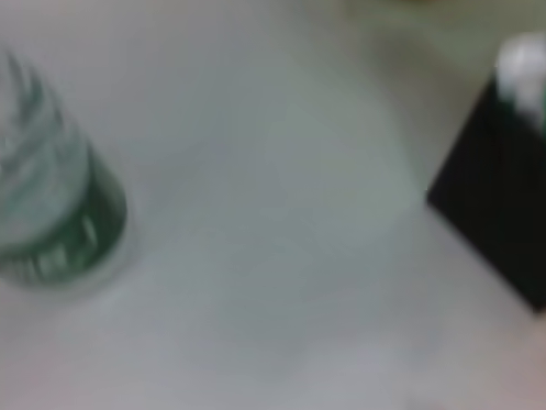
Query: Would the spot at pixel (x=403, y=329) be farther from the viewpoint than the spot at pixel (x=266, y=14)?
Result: Nope
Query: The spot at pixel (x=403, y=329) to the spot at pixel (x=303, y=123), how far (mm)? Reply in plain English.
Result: It comes to 107 mm.
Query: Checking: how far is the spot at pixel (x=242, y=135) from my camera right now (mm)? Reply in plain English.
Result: 317 mm, roughly.
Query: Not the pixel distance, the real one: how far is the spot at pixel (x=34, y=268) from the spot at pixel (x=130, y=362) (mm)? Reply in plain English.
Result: Roughly 66 mm in a straight line.
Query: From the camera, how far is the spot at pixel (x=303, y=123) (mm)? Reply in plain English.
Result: About 318 mm.
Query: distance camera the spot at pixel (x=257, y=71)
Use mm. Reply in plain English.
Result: That's 330 mm.
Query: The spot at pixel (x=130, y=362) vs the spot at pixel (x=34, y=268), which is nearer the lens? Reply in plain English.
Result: Pretty sure it's the spot at pixel (x=34, y=268).
